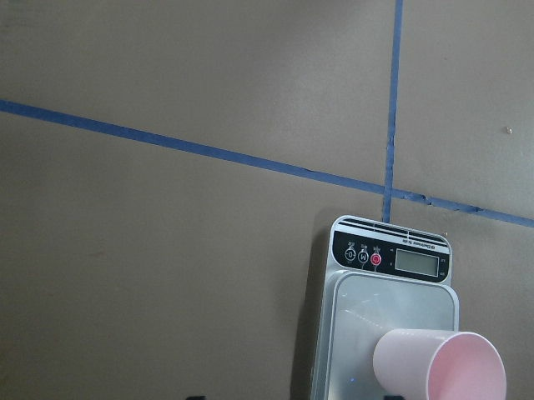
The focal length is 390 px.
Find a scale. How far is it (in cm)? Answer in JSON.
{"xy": [388, 271], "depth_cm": 39.4}
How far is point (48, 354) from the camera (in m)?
0.301
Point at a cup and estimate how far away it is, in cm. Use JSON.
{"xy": [420, 364], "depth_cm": 29.0}
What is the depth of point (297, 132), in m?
0.401
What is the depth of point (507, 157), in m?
0.497
